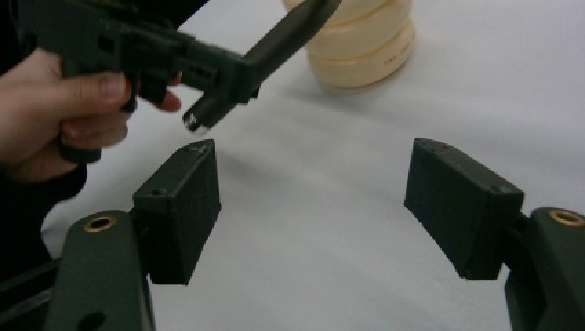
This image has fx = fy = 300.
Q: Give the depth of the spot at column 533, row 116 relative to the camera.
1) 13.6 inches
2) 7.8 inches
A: 2
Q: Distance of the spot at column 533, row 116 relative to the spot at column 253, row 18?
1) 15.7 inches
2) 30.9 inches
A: 1
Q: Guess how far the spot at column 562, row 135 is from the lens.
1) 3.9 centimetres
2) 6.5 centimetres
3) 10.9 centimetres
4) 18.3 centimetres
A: 4
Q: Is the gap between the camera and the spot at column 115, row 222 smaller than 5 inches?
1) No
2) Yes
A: 2
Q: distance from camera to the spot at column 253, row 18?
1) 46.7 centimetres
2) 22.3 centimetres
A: 1
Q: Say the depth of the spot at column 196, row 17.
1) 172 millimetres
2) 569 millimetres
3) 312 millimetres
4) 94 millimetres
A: 2
